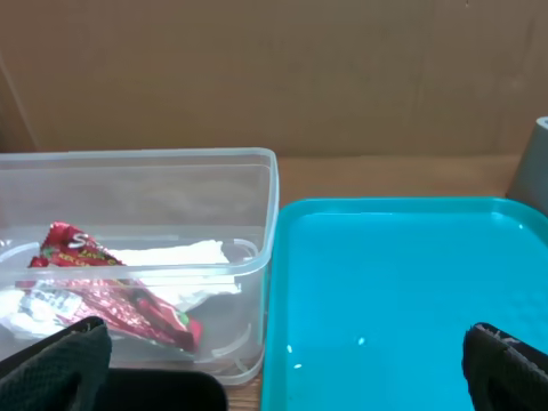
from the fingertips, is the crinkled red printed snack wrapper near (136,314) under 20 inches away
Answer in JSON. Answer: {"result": true}
